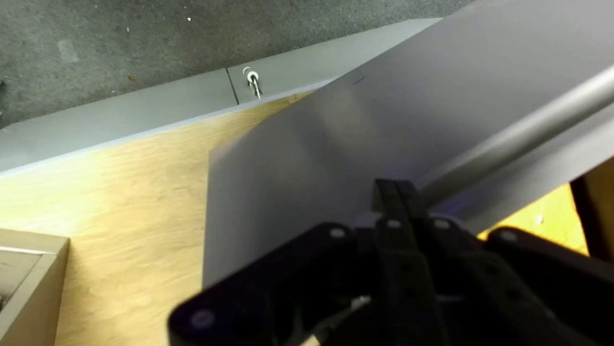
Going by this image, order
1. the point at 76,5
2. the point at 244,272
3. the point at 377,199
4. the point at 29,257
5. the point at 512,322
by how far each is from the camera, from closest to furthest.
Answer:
the point at 512,322
the point at 244,272
the point at 377,199
the point at 29,257
the point at 76,5

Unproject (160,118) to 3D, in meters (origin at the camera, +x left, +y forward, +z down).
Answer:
(0.208, 0.579, -0.078)

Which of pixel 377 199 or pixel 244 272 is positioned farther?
pixel 377 199

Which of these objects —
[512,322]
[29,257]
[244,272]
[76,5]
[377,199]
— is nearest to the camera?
[512,322]

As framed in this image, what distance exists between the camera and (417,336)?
0.243 feet

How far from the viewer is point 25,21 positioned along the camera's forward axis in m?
1.161

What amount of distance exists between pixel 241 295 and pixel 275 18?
1328 millimetres

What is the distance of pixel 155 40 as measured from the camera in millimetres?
1250

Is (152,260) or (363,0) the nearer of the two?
(152,260)

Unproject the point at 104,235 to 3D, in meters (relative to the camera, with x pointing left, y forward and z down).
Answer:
(0.240, 0.487, 0.074)

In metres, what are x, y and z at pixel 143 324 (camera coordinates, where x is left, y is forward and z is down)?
(0.212, 0.533, 0.197)

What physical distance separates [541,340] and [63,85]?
1.421 meters

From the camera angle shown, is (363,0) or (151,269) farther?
(363,0)

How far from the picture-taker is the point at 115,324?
20.63 inches

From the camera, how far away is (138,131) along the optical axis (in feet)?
1.648

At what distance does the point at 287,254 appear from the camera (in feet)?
0.374

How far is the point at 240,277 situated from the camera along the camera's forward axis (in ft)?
0.341

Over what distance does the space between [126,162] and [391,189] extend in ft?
1.271

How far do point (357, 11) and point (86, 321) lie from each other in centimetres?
120.9

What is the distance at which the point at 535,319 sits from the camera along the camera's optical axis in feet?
0.257

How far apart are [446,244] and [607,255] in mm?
494

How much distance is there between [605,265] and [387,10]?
1.426m

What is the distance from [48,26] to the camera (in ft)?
3.859
